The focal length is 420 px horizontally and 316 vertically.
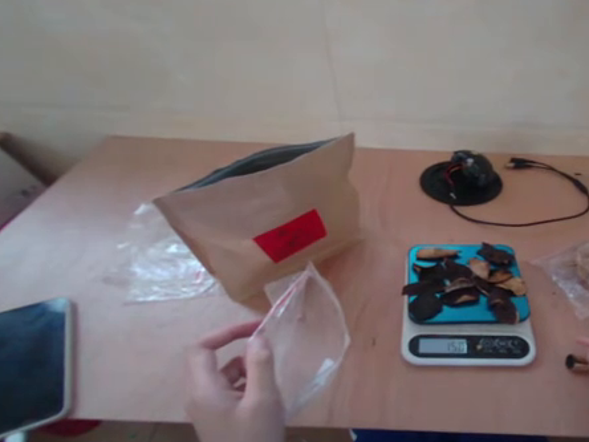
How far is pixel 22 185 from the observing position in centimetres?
93.0

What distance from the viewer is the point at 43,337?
0.525 m

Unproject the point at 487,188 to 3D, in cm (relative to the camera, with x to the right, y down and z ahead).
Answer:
(27.3, -6.4, 56.4)

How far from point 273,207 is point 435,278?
0.653 feet

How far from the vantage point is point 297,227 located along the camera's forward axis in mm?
431

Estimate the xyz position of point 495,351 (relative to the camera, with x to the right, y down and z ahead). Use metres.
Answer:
(0.195, 0.174, 0.389)

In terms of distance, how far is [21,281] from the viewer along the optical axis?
0.599 m

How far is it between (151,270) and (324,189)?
27.2cm

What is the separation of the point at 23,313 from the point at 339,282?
12.55 inches

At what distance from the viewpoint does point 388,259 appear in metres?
0.518

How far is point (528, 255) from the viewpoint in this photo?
47.2 cm

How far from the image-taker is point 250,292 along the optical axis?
511 millimetres

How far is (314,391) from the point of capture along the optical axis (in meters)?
0.324

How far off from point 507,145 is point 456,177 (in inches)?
5.29

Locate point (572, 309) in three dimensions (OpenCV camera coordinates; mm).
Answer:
(299, 132, 405)

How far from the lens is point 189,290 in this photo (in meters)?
0.548
